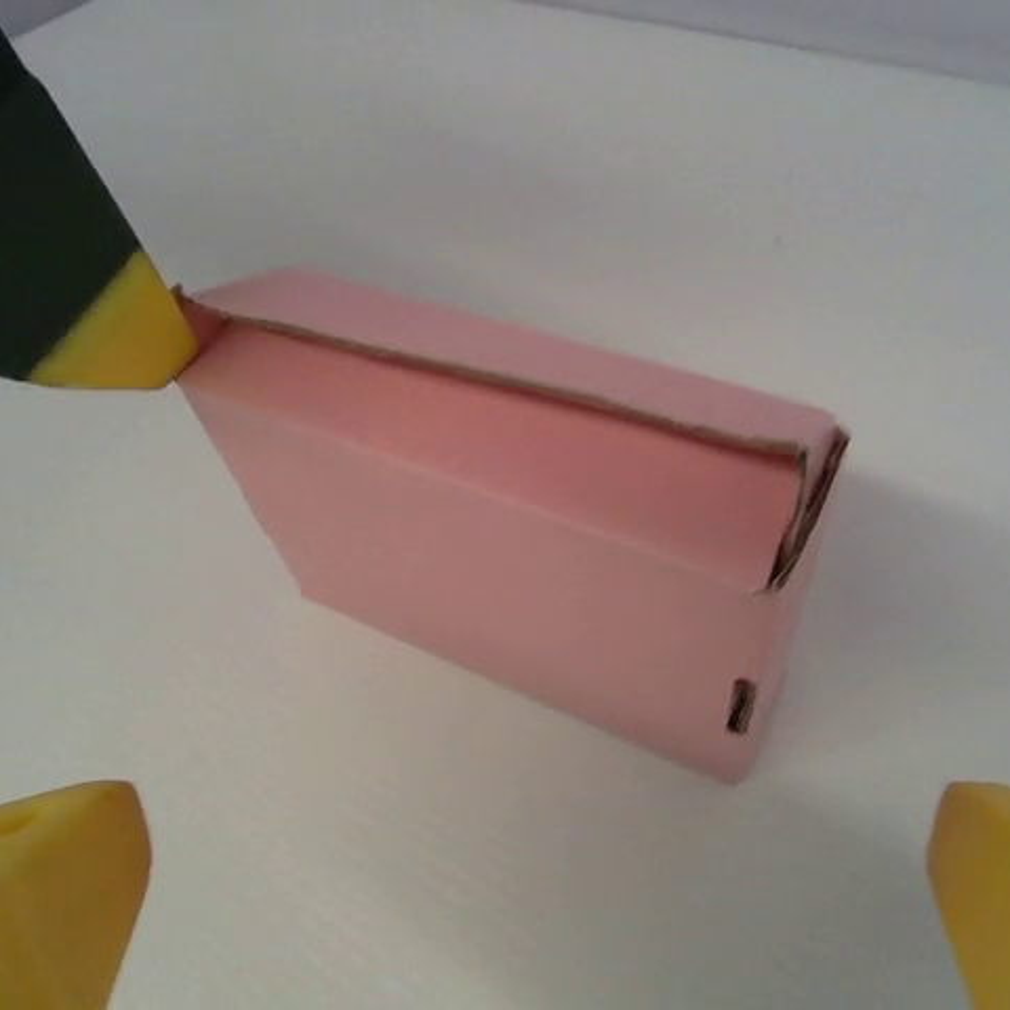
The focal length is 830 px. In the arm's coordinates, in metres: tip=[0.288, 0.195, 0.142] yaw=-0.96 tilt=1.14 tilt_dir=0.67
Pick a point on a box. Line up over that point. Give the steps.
Box: at (514, 537)
Where the gripper would land: (619, 993)
Error right in the image ~ -0.012 m
Error up in the image ~ 0.070 m
Image right, in the arm's axes = (cos(yaw), sin(yaw)) = (cos(-0.96), sin(-0.96)) = (0.574, -0.819)
Image up, in the arm's axes = (-sin(yaw), cos(yaw)) = (0.819, 0.574)
Move = error right * image right + error up * image up = -0.012 * (0.574, -0.819) + 0.070 * (0.819, 0.574) = (0.050, 0.050) m
Goal = tip + move = (0.288, 0.195) + (0.050, 0.050) = (0.338, 0.245) m
Length of the move = sqrt(0.050**2 + 0.050**2) = 0.071 m
Lined up before the move (within 0.02 m)? 0.071 >= 0.02, so no
